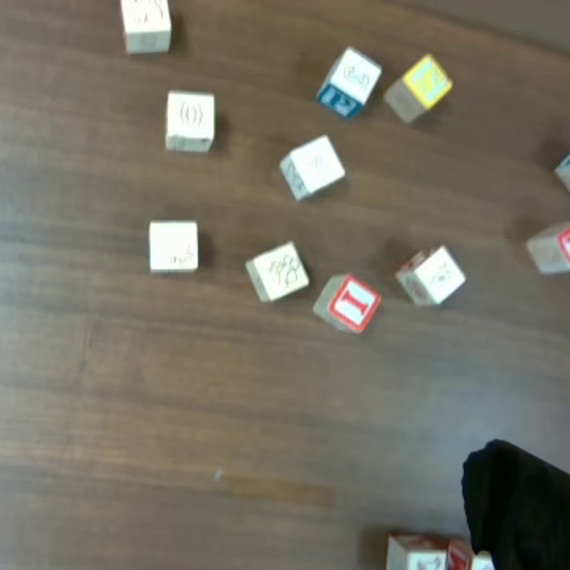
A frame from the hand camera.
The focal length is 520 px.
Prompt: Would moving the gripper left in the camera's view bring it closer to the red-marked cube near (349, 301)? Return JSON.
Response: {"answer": "no"}

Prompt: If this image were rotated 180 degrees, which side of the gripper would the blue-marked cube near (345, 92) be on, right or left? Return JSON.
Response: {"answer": "left"}

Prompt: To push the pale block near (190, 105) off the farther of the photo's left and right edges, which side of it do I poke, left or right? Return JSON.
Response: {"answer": "left"}

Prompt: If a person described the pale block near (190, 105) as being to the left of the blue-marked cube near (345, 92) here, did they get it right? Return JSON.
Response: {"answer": "yes"}

